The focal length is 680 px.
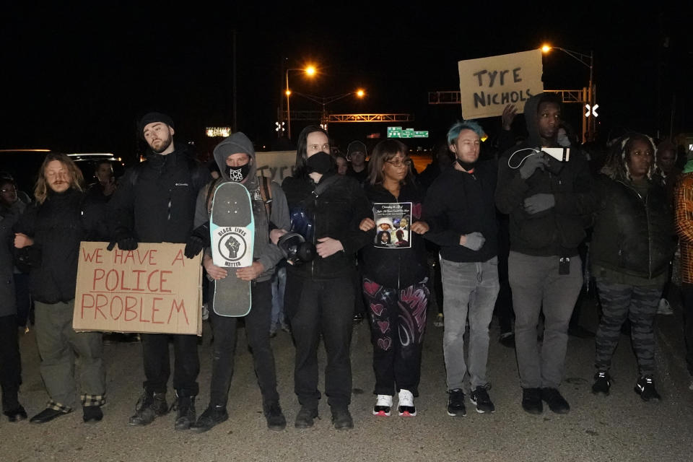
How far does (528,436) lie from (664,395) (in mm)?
1486

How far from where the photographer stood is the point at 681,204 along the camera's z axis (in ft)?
17.8

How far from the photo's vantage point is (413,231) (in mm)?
5008

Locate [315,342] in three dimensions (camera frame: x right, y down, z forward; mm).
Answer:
(-233, 827, 5008)

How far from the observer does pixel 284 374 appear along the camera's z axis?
6.21 m

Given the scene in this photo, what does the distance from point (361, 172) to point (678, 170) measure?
12.4 ft

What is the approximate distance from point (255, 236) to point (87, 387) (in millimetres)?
1816

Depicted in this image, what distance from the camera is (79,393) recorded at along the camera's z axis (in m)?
5.77

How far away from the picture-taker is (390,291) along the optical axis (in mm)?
5125

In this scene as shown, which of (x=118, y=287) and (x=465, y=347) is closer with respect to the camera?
(x=118, y=287)

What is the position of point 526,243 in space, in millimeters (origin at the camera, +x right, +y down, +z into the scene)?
(1366, 96, 5121)

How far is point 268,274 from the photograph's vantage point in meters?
4.95

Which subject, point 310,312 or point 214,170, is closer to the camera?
point 310,312

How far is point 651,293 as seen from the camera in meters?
5.34

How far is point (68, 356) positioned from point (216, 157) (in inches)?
80.2

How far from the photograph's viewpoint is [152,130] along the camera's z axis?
4.95m

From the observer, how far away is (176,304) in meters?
4.99

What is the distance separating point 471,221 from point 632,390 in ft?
6.64

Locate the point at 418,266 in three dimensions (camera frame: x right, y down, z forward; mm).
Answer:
(542, 264, 5094)

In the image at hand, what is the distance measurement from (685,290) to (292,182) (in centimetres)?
331

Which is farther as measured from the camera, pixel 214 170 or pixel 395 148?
pixel 214 170
